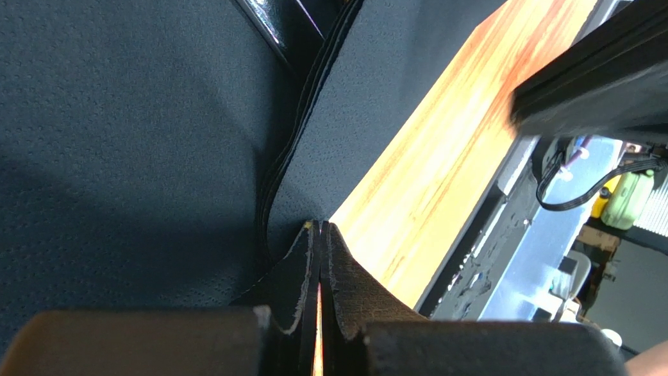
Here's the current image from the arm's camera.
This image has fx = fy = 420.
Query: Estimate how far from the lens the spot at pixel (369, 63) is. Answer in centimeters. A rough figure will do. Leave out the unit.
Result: 14
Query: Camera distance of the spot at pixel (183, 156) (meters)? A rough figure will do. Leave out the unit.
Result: 0.10
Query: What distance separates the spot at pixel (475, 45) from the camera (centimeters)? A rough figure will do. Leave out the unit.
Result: 20
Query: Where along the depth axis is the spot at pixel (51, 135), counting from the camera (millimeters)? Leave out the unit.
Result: 77
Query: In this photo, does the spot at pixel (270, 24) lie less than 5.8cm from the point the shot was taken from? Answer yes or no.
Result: No.
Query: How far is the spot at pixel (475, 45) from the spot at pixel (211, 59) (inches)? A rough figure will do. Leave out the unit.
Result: 6
